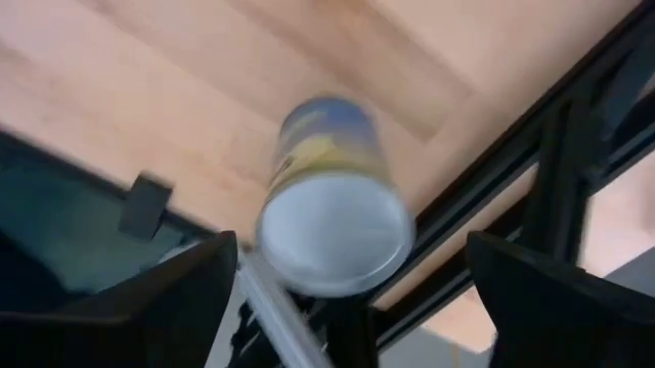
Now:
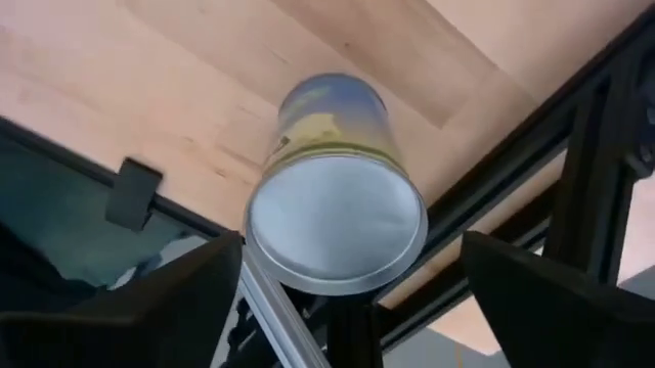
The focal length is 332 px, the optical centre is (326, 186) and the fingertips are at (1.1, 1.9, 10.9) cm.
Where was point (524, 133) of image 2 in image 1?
[501, 147]
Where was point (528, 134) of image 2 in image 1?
[504, 148]
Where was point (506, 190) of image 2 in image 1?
[486, 199]
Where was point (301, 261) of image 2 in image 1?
[304, 266]
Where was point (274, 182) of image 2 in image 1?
[281, 198]
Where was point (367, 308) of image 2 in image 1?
[363, 310]
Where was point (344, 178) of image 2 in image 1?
[341, 194]
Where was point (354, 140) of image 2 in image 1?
[350, 159]
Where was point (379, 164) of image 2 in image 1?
[371, 181]
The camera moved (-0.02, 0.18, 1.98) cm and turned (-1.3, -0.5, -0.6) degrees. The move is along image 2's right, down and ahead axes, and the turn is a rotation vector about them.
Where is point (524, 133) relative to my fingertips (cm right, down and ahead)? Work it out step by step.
Same point in image 1: (501, 147)
Lens distortion: small
Corrected for the turn = (501, 147) rotated by (1.3, 0.5, 0.6) degrees = (506, 141)
Disparity in x = 506 - 524 = -18 px
Pixels from centre = 506 - 326 = 180 px
Depth = (focal length * move right - pixels from centre * move ahead) / disparity = (332 * (-0.02) - 180 * 1.98) / (-18) = (-6.64 - 356.4) / (-18) = -363.04 / (-18) = 20.2 cm
Right of the camera ≈ 12.2 cm
Down from the camera ≈ -3.3 cm
Offset = (right, down, depth) - fingertips = (12.2, -3.3, 20.2) - (1.1, 1.9, 10.9) = (11.1, -5.2, 9.3) cm
Is that point where the fingertips would close? no
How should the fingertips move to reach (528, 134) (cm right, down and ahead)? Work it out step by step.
Same point in image 1: (504, 148)
Lens distortion: small
Corrected for the turn = (504, 148) rotated by (1.3, 0.5, 0.6) degrees = (509, 142)
Disparity in x = 509 - 528 = -19 px
Pixels from centre = 509 - 326 = 183 px
Depth = (focal length * move right - pixels from centre * move ahead) / disparity = (332 * (-0.02) - 183 * 1.98) / (-19) = (-6.64 - 362.34) / (-19) = -368.98 / (-19) = 19.4 cm
Right of the camera ≈ 12.0 cm
Down from the camera ≈ -3.1 cm
Offset = (right, down, depth) - fingertips = (12.0, -3.1, 19.4) - (1.1, 1.9, 10.9) = (10.9, -5.0, 8.5) cm
Is that point where the fingertips would close? no
